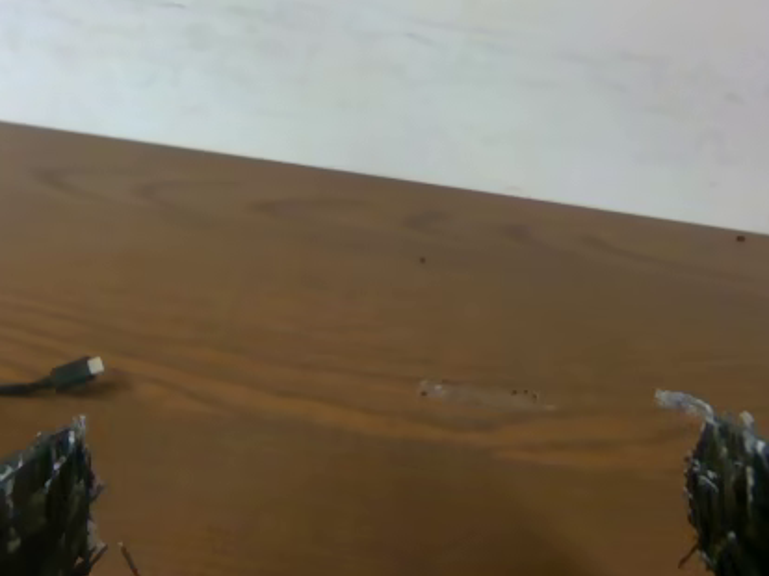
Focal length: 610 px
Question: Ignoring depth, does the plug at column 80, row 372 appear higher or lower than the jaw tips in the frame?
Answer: Higher

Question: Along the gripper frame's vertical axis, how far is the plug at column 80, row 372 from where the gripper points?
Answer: Down by 114 mm

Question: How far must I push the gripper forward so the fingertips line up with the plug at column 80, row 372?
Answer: 191 mm

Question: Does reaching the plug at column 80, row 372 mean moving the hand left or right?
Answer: Left

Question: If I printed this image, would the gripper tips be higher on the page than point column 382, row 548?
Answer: Yes

